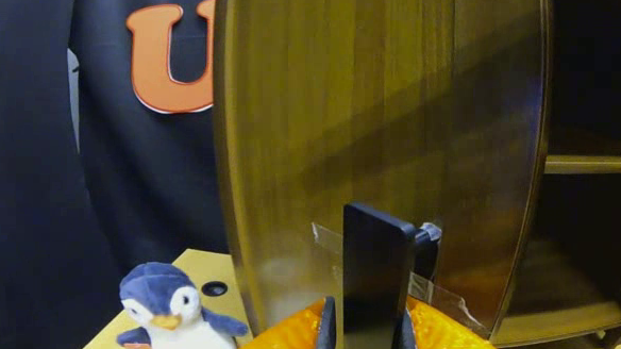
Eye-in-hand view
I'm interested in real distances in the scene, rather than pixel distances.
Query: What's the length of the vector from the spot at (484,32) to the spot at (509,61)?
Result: 1.5 cm
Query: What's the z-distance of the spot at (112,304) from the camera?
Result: 72.9 cm
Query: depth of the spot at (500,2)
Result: 8.8 cm
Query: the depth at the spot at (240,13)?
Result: 24.3 cm
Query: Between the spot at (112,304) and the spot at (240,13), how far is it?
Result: 86.8 cm
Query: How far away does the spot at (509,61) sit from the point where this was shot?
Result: 9.3 cm
